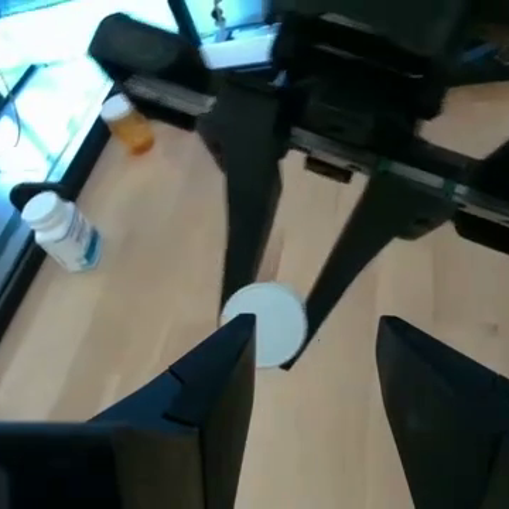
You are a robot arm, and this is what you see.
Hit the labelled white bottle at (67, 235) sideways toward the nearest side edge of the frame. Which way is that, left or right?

left

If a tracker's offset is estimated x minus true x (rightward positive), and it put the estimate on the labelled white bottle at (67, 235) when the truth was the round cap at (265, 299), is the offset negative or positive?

negative

